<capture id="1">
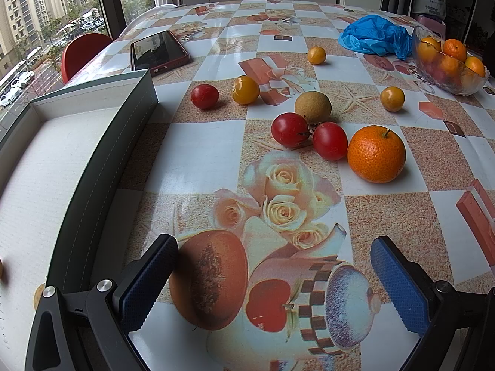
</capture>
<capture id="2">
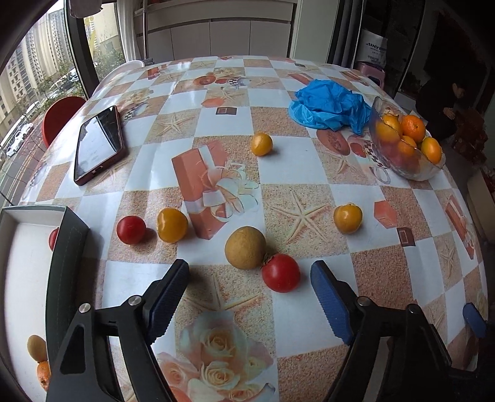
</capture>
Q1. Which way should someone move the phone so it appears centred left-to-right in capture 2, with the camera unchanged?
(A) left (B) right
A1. (B) right

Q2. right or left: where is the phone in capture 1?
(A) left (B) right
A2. (A) left

